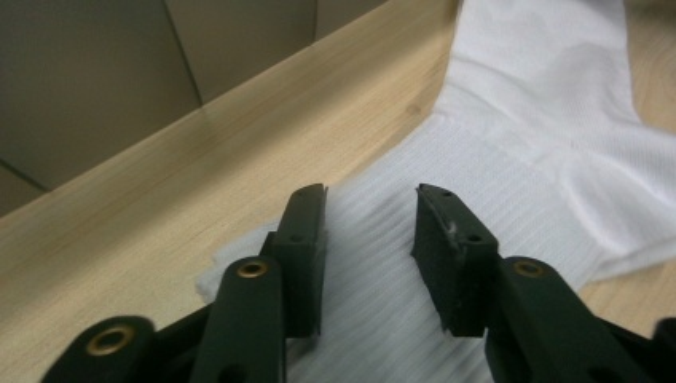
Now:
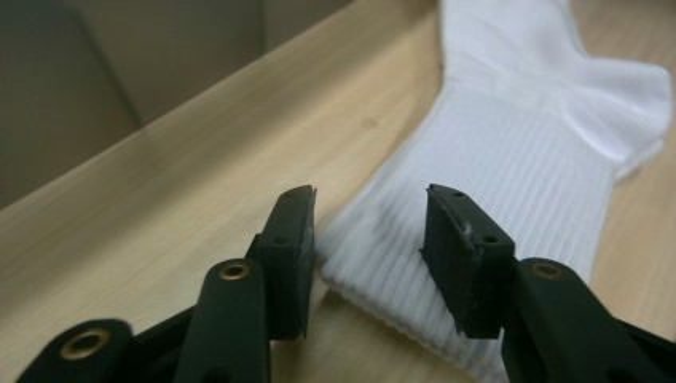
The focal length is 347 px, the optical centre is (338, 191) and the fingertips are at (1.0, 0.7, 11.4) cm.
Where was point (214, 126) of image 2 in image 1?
[268, 106]
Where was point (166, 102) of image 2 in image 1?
[226, 82]
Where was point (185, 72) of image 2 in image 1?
[245, 54]
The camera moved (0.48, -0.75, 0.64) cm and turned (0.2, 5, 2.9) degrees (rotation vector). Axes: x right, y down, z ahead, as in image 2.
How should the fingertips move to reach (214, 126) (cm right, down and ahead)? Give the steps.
In image 1: (268, 106)
Lens distortion: small
With the camera's turn undone = (268, 106) rotated by (-0.2, -5, -2.9) degrees = (232, 110)
Disparity in x = 232 - 214 = 18 px
Pixels from centre = 232 - 338 = -106 px
Depth = (focal length * move right - pixels from centre * move ahead) / disparity = (347 * 0.48 - (-106) * 0.64) / 18 = (166.56 - (-67.84)) / 18 = 234.4 / 18 = 13.0 cm
Right of the camera = (x - centre x) * depth / focal length = (214 - 338) * 13.0 / 347 = -4.6 cm
Down from the camera = (y - centre y) * depth / focal length = (126 - 191) * 13.0 / 347 = -2.4 cm
Offset = (right, down, depth) - fingertips = (-4.6, -2.4, 13.0) - (1.0, 0.7, 11.4) = (-5.6, -3.1, 1.6) cm
Between the fingers? no
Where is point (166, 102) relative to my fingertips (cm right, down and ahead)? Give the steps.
In image 1: (226, 82)
Lens distortion: small
With the camera's turn undone = (226, 82) rotated by (-0.2, -5, -2.9) degrees = (186, 86)
Disparity in x = 186 - 166 = 20 px
Pixels from centre = 186 - 338 = -152 px
Depth = (focal length * move right - pixels from centre * move ahead) / disparity = (347 * 0.48 - (-152) * 0.64) / 20 = (166.56 - (-97.28)) / 20 = 263.84 / 20 = 13.2 cm
Right of the camera = (x - centre x) * depth / focal length = (166 - 338) * 13.2 / 347 = -6.5 cm
Down from the camera = (y - centre y) * depth / focal length = (102 - 191) * 13.2 / 347 = -3.4 cm
Offset = (right, down, depth) - fingertips = (-6.5, -3.4, 13.2) - (1.0, 0.7, 11.4) = (-7.5, -4.1, 1.8) cm
Between the fingers? no
